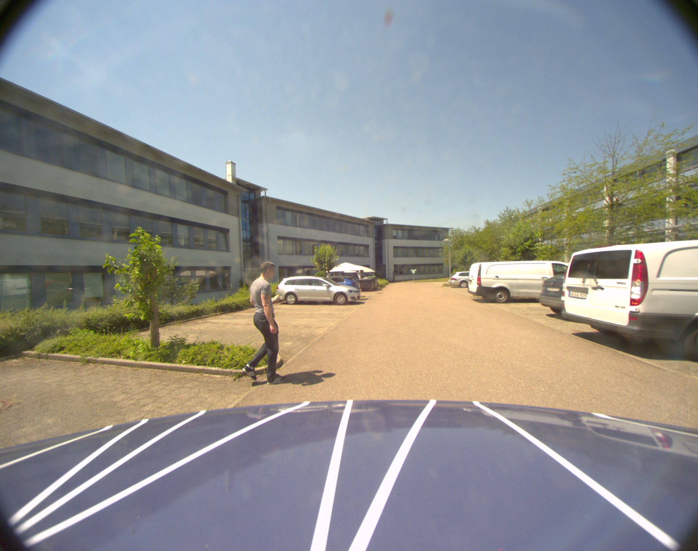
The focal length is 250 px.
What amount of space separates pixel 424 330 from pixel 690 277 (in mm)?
4647

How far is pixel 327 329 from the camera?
754cm

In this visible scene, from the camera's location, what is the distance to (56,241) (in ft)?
35.5

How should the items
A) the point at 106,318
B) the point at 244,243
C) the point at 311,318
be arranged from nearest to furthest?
the point at 106,318 → the point at 311,318 → the point at 244,243

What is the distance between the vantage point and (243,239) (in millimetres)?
22325

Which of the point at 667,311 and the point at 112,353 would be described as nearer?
the point at 667,311

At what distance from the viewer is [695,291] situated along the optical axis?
3603 mm

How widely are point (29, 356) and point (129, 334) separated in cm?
174

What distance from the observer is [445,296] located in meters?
15.6

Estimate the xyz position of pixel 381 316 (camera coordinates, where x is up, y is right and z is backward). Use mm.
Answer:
(-1466, 1181, -9334)

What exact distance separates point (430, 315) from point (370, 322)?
254cm

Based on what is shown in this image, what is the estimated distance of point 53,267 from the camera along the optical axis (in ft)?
35.2

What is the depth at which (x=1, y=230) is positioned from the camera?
957 centimetres

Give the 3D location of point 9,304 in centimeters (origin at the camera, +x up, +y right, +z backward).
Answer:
(-105, -1351, -973)

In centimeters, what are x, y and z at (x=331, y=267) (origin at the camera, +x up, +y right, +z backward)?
(69, -115, -1504)

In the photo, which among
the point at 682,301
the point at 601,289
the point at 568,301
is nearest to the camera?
the point at 682,301

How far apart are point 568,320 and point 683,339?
1.66 metres

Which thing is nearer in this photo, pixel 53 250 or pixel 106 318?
pixel 106 318

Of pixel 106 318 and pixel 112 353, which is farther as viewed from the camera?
pixel 106 318

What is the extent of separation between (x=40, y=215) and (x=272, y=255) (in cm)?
1585

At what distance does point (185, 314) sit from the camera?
8.53m

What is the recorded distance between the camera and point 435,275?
47556mm

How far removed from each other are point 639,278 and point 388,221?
130 feet
